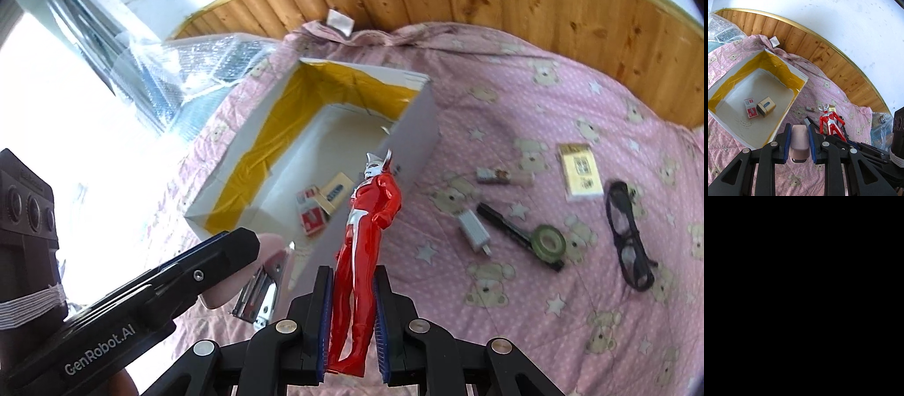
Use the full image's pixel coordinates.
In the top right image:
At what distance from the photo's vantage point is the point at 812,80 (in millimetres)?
527

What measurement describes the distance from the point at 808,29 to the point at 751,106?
1.503 ft

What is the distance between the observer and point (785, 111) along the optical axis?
359 mm

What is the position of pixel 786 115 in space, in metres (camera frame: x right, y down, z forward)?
(-0.076, 0.070, 0.361)

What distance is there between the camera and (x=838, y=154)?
2.49 inches

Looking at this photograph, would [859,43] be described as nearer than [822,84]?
Yes

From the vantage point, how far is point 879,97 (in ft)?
1.765

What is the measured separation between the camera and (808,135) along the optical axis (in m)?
0.102

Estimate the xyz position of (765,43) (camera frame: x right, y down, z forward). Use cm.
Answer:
(-23.6, -33.5, 45.1)

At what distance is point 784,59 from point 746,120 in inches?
15.29

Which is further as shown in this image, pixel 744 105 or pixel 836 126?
pixel 744 105

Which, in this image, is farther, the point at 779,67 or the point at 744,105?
the point at 779,67

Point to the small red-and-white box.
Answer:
[751,107]

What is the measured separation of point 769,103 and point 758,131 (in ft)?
0.342

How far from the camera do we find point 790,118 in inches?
14.33

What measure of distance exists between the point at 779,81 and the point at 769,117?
0.182 m

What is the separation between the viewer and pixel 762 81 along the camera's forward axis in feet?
1.213

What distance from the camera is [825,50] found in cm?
45.9
